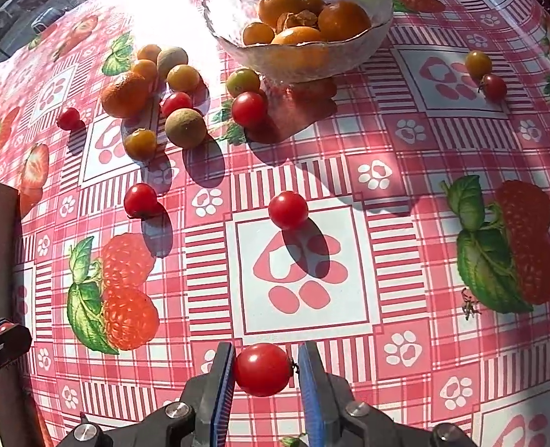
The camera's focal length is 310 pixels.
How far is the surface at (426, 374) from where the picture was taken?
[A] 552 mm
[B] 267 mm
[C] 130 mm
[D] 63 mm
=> C
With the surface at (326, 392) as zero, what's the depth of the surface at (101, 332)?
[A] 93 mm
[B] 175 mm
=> A
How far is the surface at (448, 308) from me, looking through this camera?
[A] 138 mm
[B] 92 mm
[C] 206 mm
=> A
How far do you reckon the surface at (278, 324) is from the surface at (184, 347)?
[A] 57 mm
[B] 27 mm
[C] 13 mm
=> A
